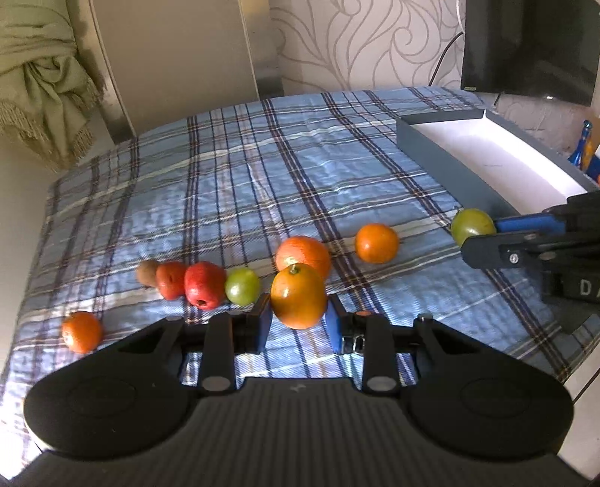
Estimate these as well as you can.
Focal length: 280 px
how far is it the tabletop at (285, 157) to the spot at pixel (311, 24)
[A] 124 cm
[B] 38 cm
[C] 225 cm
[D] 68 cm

B

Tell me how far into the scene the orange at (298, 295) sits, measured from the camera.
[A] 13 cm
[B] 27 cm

A

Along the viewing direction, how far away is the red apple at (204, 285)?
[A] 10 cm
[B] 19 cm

B

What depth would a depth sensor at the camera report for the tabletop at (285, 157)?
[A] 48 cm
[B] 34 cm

B

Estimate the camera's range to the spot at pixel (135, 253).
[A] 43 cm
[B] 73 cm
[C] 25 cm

C

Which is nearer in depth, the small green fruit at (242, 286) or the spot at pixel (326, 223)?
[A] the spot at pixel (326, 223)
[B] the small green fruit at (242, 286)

B

